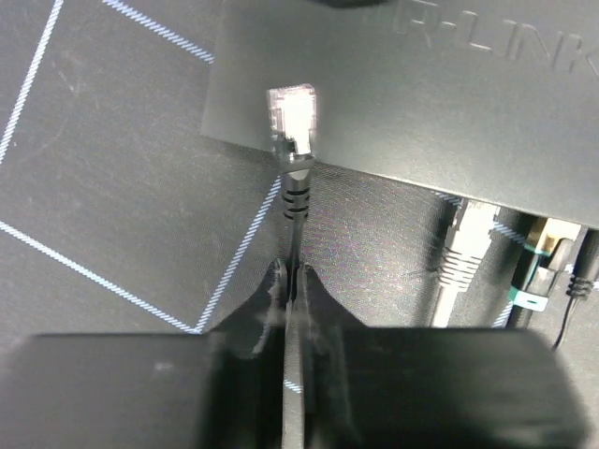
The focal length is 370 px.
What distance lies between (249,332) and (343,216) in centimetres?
7.8

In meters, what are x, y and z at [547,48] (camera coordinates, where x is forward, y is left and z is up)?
(0.110, -0.075, 0.054)

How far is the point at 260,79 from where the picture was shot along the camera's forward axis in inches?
4.61

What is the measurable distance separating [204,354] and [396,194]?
124mm

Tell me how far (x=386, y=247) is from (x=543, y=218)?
0.057 meters

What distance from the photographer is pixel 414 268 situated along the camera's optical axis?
15.0cm

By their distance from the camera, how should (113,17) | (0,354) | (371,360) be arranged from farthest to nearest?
(0,354)
(113,17)
(371,360)

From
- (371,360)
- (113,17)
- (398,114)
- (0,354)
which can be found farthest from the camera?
(0,354)

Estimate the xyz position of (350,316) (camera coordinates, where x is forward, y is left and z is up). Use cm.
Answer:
(9.2, -1.3, -2.3)

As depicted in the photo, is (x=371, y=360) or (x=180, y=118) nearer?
(x=371, y=360)

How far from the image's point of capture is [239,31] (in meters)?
0.115

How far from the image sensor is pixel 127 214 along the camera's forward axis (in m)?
0.152

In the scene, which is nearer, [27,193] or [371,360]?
[371,360]

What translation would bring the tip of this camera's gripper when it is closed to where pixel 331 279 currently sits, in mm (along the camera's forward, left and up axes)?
(3, -16, -4)

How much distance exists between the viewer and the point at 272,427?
0.069 m

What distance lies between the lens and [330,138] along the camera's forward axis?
4.62 inches

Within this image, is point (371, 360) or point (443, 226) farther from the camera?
point (443, 226)

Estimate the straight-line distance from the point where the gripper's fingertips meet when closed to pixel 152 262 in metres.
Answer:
0.060

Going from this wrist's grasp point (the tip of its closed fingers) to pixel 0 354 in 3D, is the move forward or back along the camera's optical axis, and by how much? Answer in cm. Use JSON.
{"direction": "forward", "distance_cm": 1.9}

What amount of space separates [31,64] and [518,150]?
0.182 m

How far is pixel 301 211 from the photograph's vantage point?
4.90 inches

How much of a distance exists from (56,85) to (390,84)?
129 mm

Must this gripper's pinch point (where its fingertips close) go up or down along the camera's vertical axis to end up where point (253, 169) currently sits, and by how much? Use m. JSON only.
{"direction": "up", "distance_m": 0.041}

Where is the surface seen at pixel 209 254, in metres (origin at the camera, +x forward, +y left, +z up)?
(0.154, 0.038, -0.012)

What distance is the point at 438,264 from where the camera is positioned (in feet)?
0.488

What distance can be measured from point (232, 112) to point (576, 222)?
0.387 ft

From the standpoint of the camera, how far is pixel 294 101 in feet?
0.349
